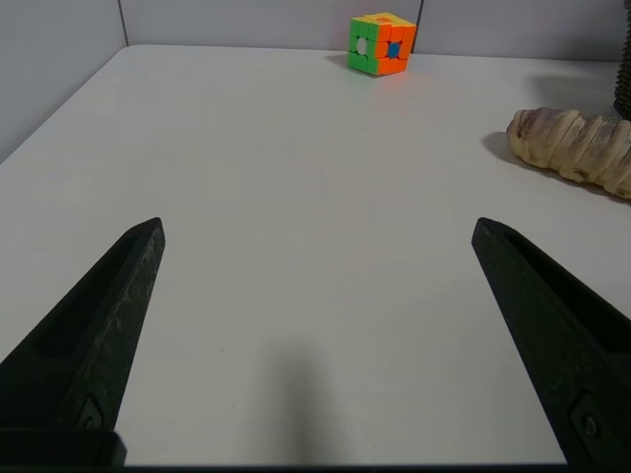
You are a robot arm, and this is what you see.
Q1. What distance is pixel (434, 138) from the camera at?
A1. 439 mm

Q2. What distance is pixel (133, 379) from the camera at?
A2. 217 mm

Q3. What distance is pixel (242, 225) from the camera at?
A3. 315 mm

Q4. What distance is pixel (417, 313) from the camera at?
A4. 267 mm

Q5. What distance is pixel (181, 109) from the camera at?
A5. 457 mm

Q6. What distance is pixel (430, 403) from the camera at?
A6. 225 mm

